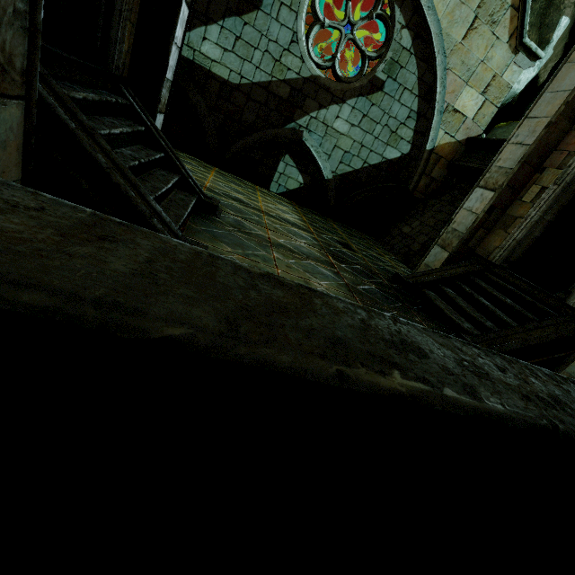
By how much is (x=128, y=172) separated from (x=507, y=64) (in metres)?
12.2

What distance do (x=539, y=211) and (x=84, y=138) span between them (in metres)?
8.02

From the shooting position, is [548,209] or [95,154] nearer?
[95,154]

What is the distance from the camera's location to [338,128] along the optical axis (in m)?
9.48

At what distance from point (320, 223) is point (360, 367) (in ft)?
27.2

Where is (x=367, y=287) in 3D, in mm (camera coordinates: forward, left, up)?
(5500, -1538, 9)

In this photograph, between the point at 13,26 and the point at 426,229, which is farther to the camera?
the point at 426,229

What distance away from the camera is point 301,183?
10.0 m

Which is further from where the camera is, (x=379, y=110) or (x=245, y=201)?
(x=379, y=110)

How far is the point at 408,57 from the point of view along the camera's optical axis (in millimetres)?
8773

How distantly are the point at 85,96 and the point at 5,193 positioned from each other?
2.72m

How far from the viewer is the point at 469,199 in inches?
289

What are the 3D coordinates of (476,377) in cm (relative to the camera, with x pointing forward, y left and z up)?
(158, -104, -49)

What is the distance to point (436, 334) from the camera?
74.3 inches

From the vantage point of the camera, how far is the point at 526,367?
2.14m

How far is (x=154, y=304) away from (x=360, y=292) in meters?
4.45

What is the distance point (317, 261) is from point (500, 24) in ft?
32.7

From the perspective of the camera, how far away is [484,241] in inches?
282

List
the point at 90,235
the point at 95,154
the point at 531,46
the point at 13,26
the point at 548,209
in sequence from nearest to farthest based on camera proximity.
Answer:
the point at 90,235
the point at 13,26
the point at 95,154
the point at 548,209
the point at 531,46

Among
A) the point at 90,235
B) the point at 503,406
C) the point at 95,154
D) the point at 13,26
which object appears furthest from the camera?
the point at 95,154

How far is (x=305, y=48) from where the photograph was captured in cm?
836

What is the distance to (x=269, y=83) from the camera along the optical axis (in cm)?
862

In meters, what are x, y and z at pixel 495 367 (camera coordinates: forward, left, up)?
(1.84, -1.33, -0.52)
